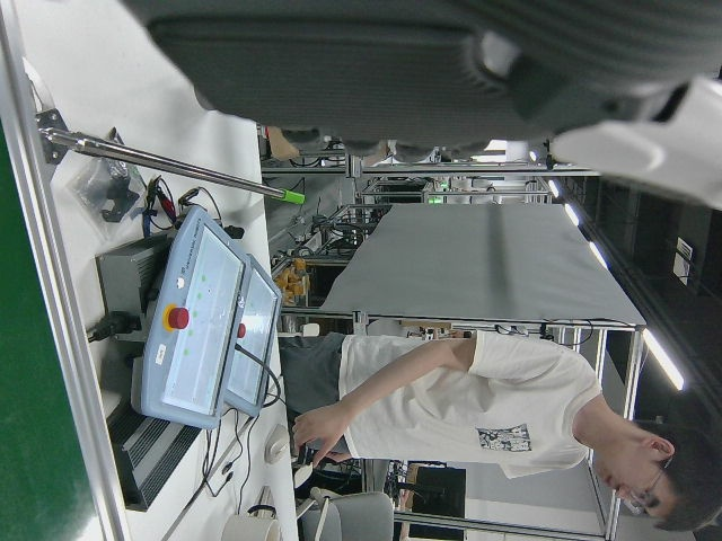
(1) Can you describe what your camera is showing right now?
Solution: The view is turned sideways and shows a person in glasses standing by a white table with two tablet-like control panels, cables and dark metal boxes, in a workshop with metal frames and a large grey panel behind.
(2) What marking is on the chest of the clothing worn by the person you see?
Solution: A dark, patterned rectangular patch
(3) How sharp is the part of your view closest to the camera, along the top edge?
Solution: Blurry and out of focus
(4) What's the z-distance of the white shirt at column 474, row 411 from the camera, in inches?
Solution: about 48 in
